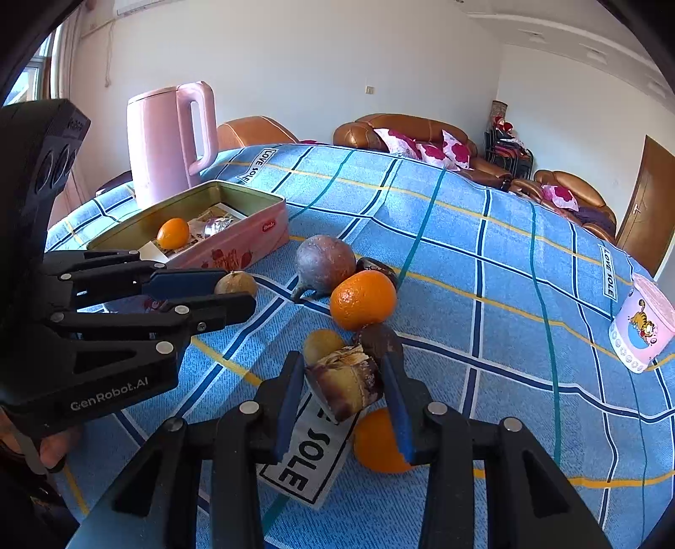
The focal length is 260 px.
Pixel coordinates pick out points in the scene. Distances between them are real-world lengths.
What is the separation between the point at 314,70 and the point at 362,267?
2527mm

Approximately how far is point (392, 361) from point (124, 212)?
506mm

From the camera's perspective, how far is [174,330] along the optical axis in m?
0.090

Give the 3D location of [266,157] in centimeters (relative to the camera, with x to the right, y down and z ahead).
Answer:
(-13.6, -24.3, 41.6)

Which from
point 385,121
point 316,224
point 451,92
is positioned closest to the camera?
point 316,224

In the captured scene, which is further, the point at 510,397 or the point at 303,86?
the point at 303,86

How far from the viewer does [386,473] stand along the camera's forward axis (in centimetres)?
10.1

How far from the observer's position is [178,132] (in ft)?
1.007

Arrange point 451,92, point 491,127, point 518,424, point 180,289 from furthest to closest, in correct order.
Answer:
point 491,127
point 451,92
point 180,289
point 518,424

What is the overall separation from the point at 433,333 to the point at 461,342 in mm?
23

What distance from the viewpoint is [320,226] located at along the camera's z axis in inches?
11.69

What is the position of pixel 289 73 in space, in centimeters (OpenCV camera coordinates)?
(-45.0, -191.5, 165.6)

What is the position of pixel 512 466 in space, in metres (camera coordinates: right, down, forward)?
(0.046, 0.047, 0.045)

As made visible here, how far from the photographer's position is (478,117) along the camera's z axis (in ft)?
9.263

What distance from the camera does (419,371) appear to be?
15.9 cm

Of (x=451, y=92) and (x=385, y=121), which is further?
(x=451, y=92)

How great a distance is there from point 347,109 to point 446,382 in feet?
8.901

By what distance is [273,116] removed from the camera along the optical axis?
1.867 metres

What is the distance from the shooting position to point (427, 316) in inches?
7.71

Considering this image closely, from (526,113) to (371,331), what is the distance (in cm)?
448.4

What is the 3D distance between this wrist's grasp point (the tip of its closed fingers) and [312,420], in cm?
3.9

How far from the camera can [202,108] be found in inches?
11.37

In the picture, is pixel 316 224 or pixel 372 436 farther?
pixel 316 224

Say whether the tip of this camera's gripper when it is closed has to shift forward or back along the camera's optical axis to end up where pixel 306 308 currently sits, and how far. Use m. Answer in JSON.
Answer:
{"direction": "forward", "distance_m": 0.068}

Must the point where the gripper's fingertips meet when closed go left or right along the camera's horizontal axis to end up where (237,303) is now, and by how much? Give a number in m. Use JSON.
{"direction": "left", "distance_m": 0.056}

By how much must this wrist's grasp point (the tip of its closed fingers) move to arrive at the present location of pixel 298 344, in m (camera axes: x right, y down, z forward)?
(-0.030, -0.001, 0.041)

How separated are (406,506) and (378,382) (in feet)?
0.233
